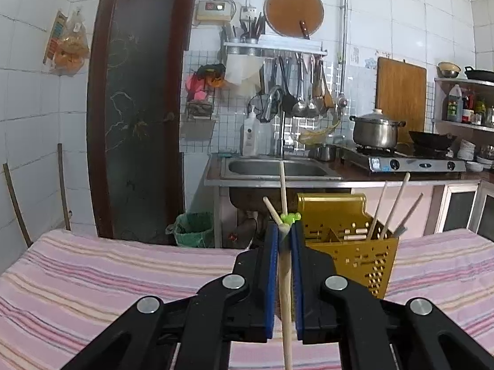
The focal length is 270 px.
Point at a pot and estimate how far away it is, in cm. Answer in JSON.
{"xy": [376, 132], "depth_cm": 132.5}
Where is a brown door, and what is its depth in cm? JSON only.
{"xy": [137, 101], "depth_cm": 145.2}
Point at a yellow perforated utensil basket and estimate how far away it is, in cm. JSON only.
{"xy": [349, 248], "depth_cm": 32.2}
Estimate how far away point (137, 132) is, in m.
1.491
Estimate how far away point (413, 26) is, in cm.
168.3
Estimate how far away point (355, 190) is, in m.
1.174
